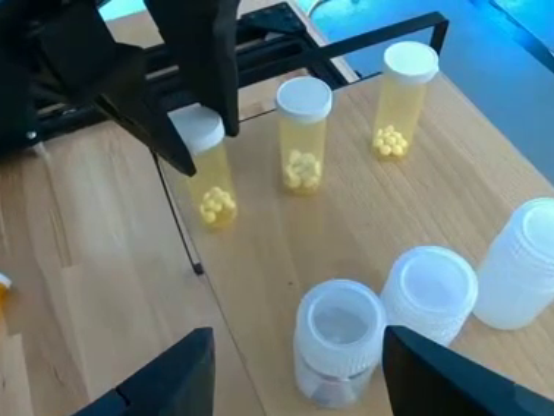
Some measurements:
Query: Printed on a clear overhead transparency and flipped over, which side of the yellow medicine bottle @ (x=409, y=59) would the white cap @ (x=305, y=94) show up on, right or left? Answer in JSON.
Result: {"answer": "right"}
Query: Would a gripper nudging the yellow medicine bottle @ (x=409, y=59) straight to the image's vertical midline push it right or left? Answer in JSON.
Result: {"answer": "left"}
